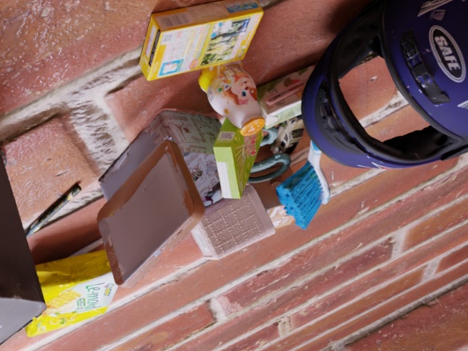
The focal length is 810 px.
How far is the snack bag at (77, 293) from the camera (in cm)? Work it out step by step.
Edges: (26, 325), (111, 301)
True size ≈ 15.1 cm
Size in pixels = √((111 − 26)² + (325 − 301)²) = 88 px
Distance from the camera = focal length × true size / size in pixels = 810 × 15.1 / 88 = 139.0 cm
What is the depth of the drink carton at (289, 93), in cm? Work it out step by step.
Edges: (258, 92), (314, 68)
True size ≈ 8.9 cm
Size in pixels = √((314 − 258)² + (92 − 68)²) = 61 px
Distance from the camera = focal length × true size / size in pixels = 810 × 8.9 / 61 = 118.2 cm
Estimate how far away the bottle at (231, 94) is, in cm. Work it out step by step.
Edges: (216, 65), (254, 135)
True size ≈ 10.2 cm
Size in pixels = √((254 − 216)² + (135 − 65)²) = 80 px
Distance from the camera = focal length × true size / size in pixels = 810 × 10.2 / 80 = 103.3 cm
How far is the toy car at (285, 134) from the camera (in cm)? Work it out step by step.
Edges: (298, 115), (286, 153)
True size ≈ 6.3 cm
Size in pixels = √((298 − 286)² + (153 − 115)²) = 40 px
Distance from the camera = focal length × true size / size in pixels = 810 × 6.3 / 40 = 127.6 cm
